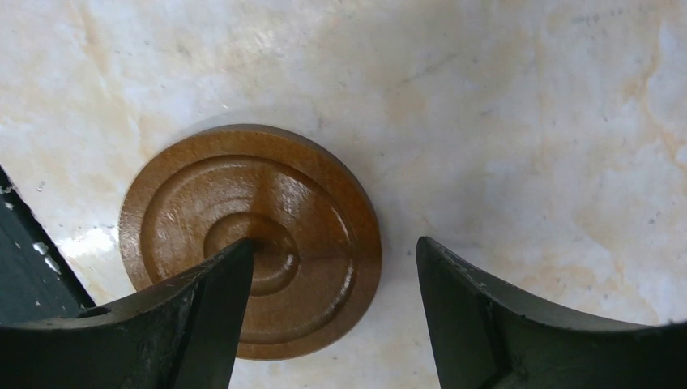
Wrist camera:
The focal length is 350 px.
1. Has point (x=83, y=143) got more than 0.06 metres of space between it and the camera?
Options: No | Yes
Yes
2. Please compare point (x=256, y=136) and point (x=612, y=252) and say which is nearer to the camera.
Options: point (x=256, y=136) | point (x=612, y=252)
point (x=256, y=136)
3. the depth at point (x=375, y=192)?
Options: 0.30 metres | 0.14 metres
0.14 metres
4. What's the depth of point (x=381, y=104) in this frame?
Options: 0.13 metres | 0.05 metres | 0.08 metres
0.13 metres
5. Point (x=256, y=136) and point (x=381, y=104): distance?
Options: 0.05 metres | 0.09 metres | 0.01 metres | 0.03 metres
0.05 metres
6. distance camera point (x=244, y=160)
Options: 0.02 metres | 0.04 metres | 0.07 metres | 0.13 metres
0.13 metres
7. In this picture, how far from the camera is point (x=478, y=174)?
Options: 0.07 metres | 0.10 metres | 0.14 metres | 0.20 metres
0.14 metres
